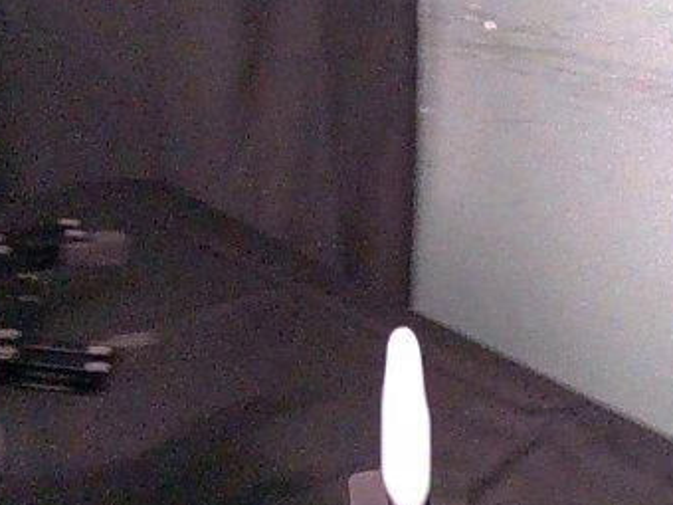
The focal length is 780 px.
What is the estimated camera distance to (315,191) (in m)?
0.966

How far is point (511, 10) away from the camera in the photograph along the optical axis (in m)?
0.814

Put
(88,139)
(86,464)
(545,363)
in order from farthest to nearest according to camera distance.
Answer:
(545,363) → (88,139) → (86,464)

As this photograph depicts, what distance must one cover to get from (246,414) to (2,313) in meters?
0.173

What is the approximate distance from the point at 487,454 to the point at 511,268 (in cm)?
47.1

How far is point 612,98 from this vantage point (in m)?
0.756

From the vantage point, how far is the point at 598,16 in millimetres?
743

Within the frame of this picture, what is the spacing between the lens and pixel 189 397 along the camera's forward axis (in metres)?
0.516

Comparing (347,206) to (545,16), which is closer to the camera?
(545,16)

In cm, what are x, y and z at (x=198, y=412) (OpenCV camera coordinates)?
(-8.6, 10.1, 50.0)

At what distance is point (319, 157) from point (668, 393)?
0.470 m

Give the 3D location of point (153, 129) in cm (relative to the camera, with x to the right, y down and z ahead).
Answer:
(-20.8, -14.0, 88.5)

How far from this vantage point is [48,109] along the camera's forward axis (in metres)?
0.819

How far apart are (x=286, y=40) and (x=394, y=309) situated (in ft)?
1.324

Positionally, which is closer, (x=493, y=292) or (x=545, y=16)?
(x=545, y=16)

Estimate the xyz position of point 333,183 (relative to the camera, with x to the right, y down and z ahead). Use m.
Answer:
(-0.003, -0.086, 0.963)

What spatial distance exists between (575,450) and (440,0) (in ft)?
1.909

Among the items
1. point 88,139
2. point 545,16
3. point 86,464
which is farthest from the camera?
point 88,139

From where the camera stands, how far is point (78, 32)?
2.613 ft

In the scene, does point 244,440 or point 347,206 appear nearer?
point 244,440

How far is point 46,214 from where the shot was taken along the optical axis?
80.4 cm

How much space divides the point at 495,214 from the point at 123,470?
0.573 metres

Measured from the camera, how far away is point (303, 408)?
0.505 metres
